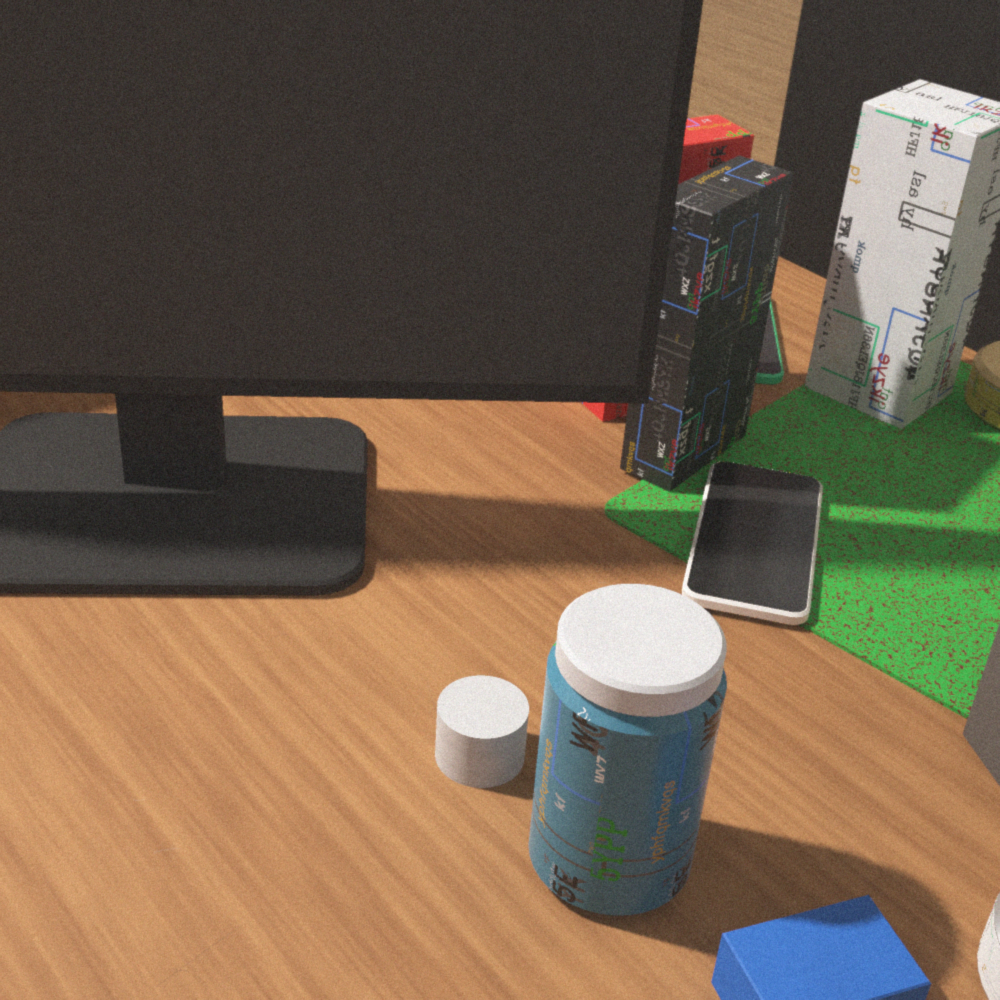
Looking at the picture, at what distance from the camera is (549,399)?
780mm

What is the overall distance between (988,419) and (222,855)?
584mm

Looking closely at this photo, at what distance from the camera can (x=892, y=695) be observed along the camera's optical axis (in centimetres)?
70.9

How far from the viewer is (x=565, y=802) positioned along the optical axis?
0.555m

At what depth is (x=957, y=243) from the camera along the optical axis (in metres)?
0.858

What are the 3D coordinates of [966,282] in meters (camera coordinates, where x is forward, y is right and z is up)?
(0.897, 0.297, 0.138)

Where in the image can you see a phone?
[755,543]

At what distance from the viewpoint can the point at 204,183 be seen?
2.287ft

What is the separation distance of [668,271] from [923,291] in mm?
193

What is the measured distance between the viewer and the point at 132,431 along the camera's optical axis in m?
0.786

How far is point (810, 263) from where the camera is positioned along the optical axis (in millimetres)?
2499

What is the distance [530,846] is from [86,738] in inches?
8.41

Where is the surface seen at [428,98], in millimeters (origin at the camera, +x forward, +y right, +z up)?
(680, -34, 193)

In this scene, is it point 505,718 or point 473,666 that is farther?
point 473,666

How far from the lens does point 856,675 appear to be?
720 mm

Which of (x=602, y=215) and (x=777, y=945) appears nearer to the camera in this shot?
(x=777, y=945)

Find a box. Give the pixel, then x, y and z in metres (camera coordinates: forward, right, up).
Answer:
(709, 320), at (0.792, 0.118, 0.101)

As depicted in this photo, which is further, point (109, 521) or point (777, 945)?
point (109, 521)

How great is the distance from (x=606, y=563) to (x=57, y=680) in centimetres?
29.7
